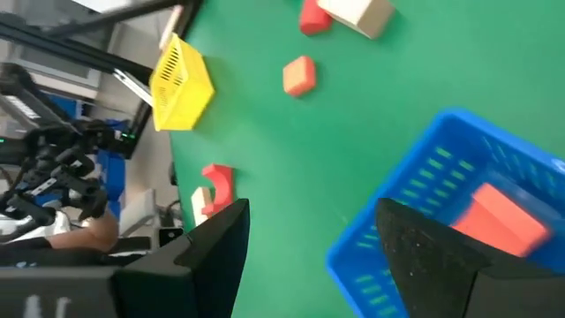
Which way in the image should the salmon-pink block at column 495, row 221 be dragged so it ends up nearer the small red block at column 314, row 17, right or left?
left
Name the side of the small red block at column 314, row 17 where the salmon-pink block at column 495, row 221 is, right or left.
right
